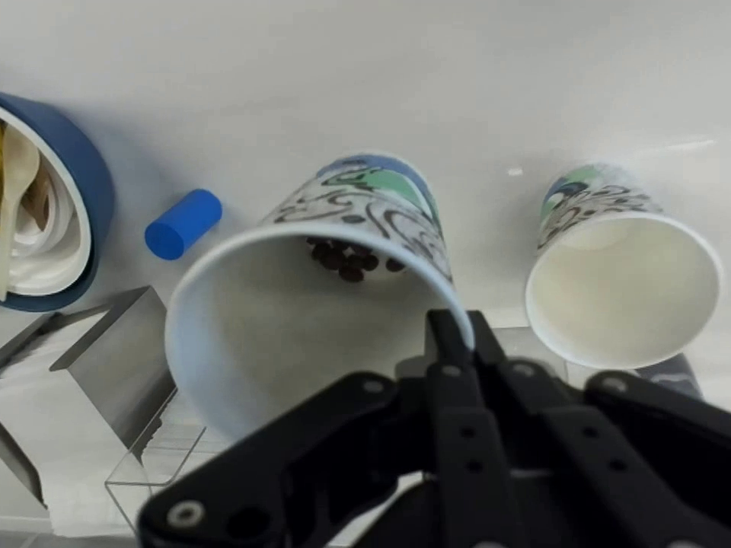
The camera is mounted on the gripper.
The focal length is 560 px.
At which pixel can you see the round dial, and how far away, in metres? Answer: I don't see any round dial in this image.
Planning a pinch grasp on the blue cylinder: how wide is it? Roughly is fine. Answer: 0.03 meters
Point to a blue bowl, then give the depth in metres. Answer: (88, 183), 0.39 meters
